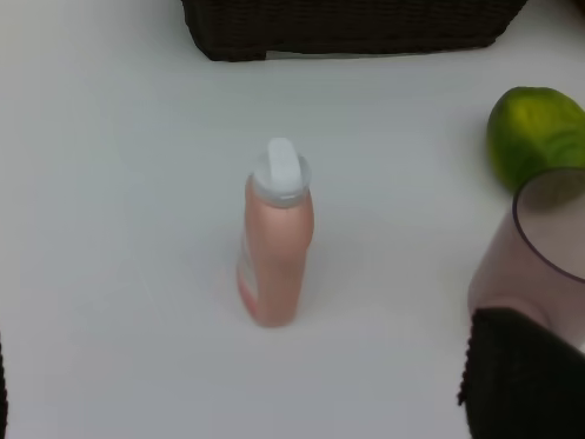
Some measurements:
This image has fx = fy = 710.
Q: Reading across the image the way English is read, which one comes earlier, the pink bottle at (277, 238) or the mauve cup?
A: the pink bottle
Q: On a mirror-reversed display of this view, which side of the pink bottle at (277, 238) would the mauve cup show up on, left or right?
A: left
Q: Suppose a robot must pull the green fruit at (536, 126), not push it, so it ends up further off-centre in the image. Which side of the green fruit at (536, 126) should the gripper hold, right or left?
A: right
